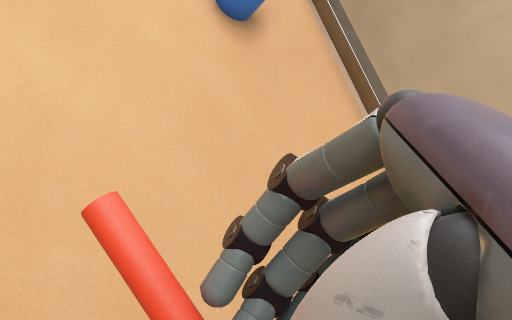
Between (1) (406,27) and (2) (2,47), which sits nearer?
(2) (2,47)

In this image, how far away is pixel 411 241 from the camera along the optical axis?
0.08 meters

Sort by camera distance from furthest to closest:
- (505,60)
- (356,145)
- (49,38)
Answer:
1. (505,60)
2. (49,38)
3. (356,145)

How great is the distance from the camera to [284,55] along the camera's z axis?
2.513ft

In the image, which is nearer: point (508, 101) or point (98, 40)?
point (98, 40)

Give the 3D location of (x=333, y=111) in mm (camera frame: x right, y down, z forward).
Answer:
(123, -77, 770)

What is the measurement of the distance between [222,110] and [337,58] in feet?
5.88

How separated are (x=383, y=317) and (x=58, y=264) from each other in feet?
1.29

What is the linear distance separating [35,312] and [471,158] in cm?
39.1

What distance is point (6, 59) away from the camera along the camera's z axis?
1.583 feet

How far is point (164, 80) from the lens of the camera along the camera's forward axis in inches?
23.31

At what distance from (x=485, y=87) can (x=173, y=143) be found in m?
1.68

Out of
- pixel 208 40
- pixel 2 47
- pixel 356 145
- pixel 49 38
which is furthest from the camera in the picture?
pixel 208 40

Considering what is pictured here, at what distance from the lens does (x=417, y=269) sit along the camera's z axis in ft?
0.26

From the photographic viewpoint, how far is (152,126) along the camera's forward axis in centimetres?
54.8

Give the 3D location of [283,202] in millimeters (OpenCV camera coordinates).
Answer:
(10, 15, 173)

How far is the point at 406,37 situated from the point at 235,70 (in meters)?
1.66

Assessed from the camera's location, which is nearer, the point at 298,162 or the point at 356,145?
the point at 356,145

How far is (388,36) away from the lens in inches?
86.47

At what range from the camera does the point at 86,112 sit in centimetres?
50.7

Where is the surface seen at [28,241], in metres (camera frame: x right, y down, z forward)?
(-0.193, 0.069, 0.413)

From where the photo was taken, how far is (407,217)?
0.09m

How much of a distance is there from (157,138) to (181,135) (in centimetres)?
3.3
